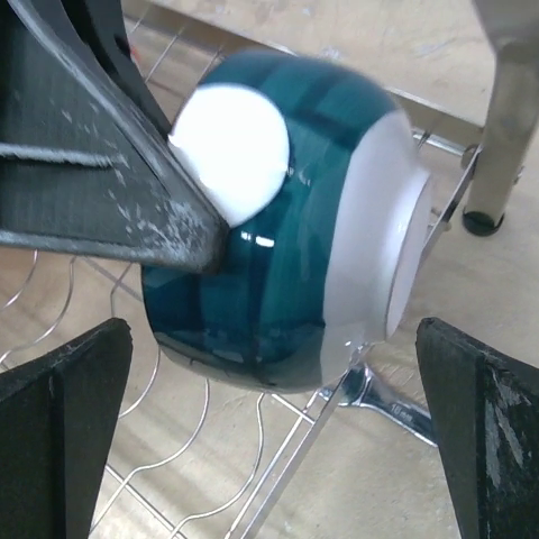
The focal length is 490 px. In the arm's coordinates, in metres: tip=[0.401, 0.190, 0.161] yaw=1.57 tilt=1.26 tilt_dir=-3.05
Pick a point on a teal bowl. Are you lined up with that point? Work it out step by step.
Teal bowl: at (267, 325)
Spot straight below the gripper: (273, 327)
Offset right in the image ≈ 0.006 m
Offset up in the image ≈ -0.005 m
Image right, in the arm's axes = (cos(yaw), sin(yaw)) = (cos(1.57), sin(1.57)) = (0.001, 1.000)
Image up, in the arm's axes = (-sin(yaw), cos(yaw)) = (-1.000, 0.001)
Move = offset right * image right + offset up * image up = 0.006 * (0.001, 1.000) + (-0.005) * (-1.000, 0.001) = (0.005, 0.006) m
Target = tip + move = (0.401, 0.190) + (0.005, 0.006) = (0.406, 0.196) m
Length of the move = sqrt(0.005^2 + 0.006^2) = 0.008 m
Lined up (within 0.02 m)? 0.008 < 0.02, so yes
